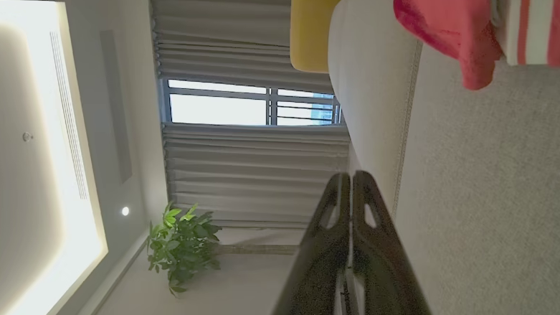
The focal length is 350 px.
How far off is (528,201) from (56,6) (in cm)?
343.4

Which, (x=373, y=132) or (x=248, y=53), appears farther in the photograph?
(x=248, y=53)

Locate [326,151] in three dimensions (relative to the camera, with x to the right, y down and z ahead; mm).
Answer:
(536, -76, 4049)

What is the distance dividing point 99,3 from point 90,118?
102.1 centimetres

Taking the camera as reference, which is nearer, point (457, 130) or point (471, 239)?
point (471, 239)

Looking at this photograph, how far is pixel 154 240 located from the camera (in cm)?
367.9

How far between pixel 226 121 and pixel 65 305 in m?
2.199

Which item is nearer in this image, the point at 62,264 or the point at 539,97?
the point at 539,97

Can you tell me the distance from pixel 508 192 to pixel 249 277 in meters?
3.720

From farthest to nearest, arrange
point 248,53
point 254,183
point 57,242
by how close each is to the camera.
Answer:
1. point 254,183
2. point 248,53
3. point 57,242

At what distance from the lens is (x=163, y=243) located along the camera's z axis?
11.840 feet

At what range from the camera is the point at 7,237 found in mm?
2686

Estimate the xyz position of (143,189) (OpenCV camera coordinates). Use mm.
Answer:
(-1536, 361, 4404)

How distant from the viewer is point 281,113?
13.375 feet

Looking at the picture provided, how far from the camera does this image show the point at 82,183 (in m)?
3.370

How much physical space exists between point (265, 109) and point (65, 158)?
1877mm

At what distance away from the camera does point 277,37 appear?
3642 mm

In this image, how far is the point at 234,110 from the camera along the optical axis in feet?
13.521

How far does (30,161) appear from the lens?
285.5cm

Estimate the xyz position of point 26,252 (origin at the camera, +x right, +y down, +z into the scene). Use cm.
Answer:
(-180.7, 68.8, 286.0)

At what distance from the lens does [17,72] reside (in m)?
2.689

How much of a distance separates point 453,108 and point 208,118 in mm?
4056

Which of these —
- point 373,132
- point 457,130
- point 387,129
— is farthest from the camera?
point 373,132
